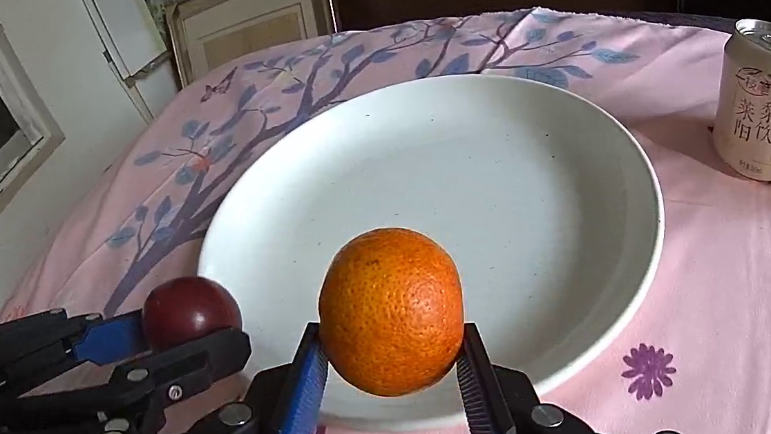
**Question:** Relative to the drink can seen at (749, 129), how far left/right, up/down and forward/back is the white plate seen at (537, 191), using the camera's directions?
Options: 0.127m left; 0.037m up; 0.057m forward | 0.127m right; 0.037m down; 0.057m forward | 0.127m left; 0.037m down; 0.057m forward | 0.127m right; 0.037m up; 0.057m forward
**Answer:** 0.127m left; 0.037m down; 0.057m forward

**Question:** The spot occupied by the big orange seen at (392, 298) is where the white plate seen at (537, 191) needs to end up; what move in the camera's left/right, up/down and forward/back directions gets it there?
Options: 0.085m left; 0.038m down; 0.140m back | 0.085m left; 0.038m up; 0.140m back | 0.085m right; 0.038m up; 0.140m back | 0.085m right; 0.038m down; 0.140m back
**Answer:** 0.085m left; 0.038m down; 0.140m back

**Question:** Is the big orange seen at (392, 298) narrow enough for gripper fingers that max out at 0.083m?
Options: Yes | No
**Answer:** Yes

